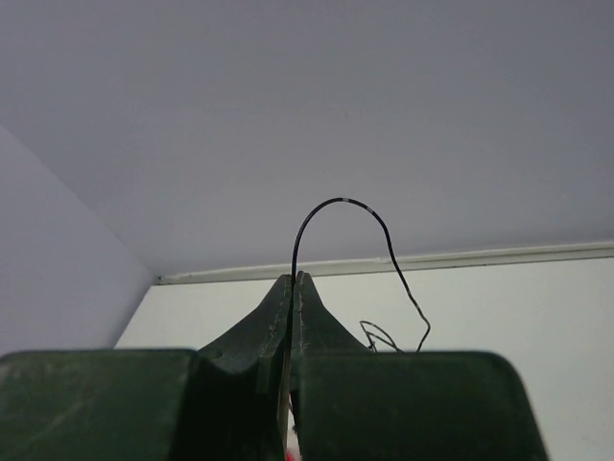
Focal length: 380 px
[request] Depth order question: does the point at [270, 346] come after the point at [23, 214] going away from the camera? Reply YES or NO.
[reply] NO
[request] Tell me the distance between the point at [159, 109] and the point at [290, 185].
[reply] 256 mm
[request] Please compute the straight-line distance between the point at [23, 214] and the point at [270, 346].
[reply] 875 mm
